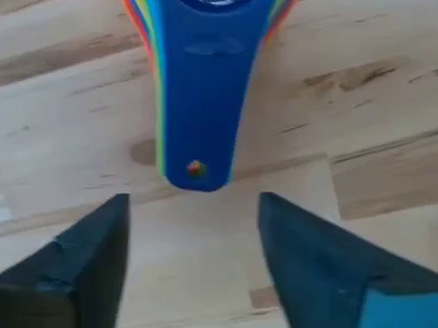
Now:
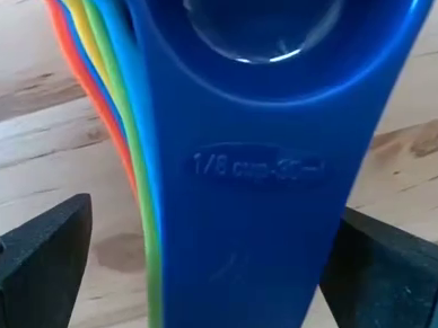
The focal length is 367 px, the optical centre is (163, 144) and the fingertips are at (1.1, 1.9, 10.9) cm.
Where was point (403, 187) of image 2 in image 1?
[335, 112]
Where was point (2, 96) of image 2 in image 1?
[80, 48]
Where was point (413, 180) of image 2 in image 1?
[342, 108]
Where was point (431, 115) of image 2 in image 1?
[353, 63]
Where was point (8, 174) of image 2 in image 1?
[79, 97]
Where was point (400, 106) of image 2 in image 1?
[330, 55]
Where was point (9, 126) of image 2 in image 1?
[82, 67]
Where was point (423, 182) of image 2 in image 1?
[348, 109]
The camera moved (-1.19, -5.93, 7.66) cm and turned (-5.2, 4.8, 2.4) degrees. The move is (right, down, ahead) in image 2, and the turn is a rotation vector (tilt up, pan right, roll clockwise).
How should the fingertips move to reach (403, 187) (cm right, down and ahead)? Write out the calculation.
Same point in image 1: (335, 112)
Lens distortion: small
Without the rotation = (335, 112) rotated by (5.2, -4.8, -2.4) degrees = (299, 73)
Parallax in y = 73 - 187 = -114 px
Pixels from centre = 73 - 144 = -71 px
Depth = (focal length * move down - pixels from centre * move ahead) / parallax = (367 * (-5.93) - (-71) * 7.66) / (-114) = (-2176.31 - (-543.86)) / (-114) = -1632.45 / (-114) = 14.3 cm
Right of the camera = (x - centre x) * depth / focal length = (403 - 163) * 14.3 / 367 = 9.4 cm
Down from the camera = (y - centre y) * depth / focal length = (187 - 144) * 14.3 / 367 = 1.7 cm
From the fingertips = (right, down, depth) - fingertips = (9.4, 1.7, 14.3) - (1.1, 1.9, 10.9) = (8.3, -0.2, 3.4) cm
Between the fingers? no
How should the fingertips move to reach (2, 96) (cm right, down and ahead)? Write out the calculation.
Same point in image 1: (80, 48)
Lens distortion: small
Without the rotation = (80, 48) rotated by (5.2, -4.8, -2.4) degrees = (39, 13)
Parallax in y = 13 - 96 = -83 px
Pixels from centre = 13 - 144 = -131 px
Depth = (focal length * move down - pixels from centre * move ahead) / parallax = (367 * (-5.93) - (-131) * 7.66) / (-83) = (-2176.31 - (-1003.46)) / (-83) = -1172.85 / (-83) = 14.1 cm
Right of the camera = (x - centre x) * depth / focal length = (2 - 163) * 14.1 / 367 = -6.2 cm
Down from the camera = (y - centre y) * depth / focal length = (96 - 144) * 14.1 / 367 = -1.8 cm
From the fingertips = (right, down, depth) - fingertips = (-6.2, -1.8, 14.1) - (1.1, 1.9, 10.9) = (-7.3, -3.7, 3.2) cm
Between the fingers? no
